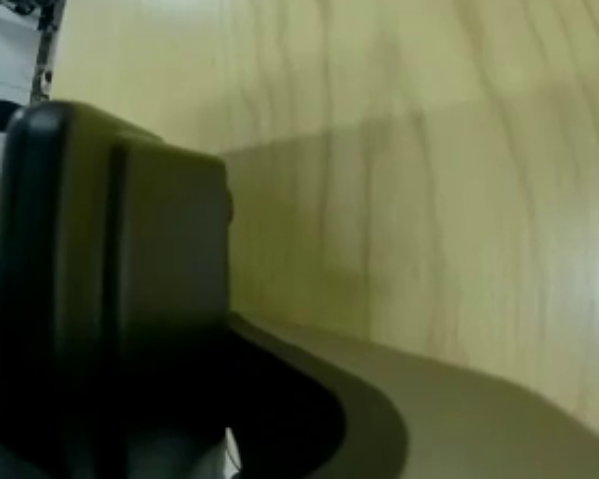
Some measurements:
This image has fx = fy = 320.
Tell me the distance between the camera and pixel (41, 41). Answer in cm. A rough figure will do. Just the number.
218
Tell me the distance between the camera and pixel (329, 37). Answer in cm. A rough figure will do. Just the number.
12
Tell me the distance between the camera and pixel (385, 13). Answer in cm. A rough figure will do. Just the number.
11
Tell me the distance between the camera and pixel (153, 52). Answer in cm. A rough figure will do. Just the number.
18
Tell me the distance between the camera and pixel (320, 61). Answer in cm. A rough figure will do. Just the number.
13
Tell me the distance between the camera and pixel (378, 132). Answer in cm. A rough figure will do. Just the number.
12
depth from camera for pixel (372, 114)
Answer in cm. A rough figure will do. Just the number.
12
Q: distance between pixel (372, 114) and pixel (385, 13) (cm)? A rough figure will do. Just the number.
4
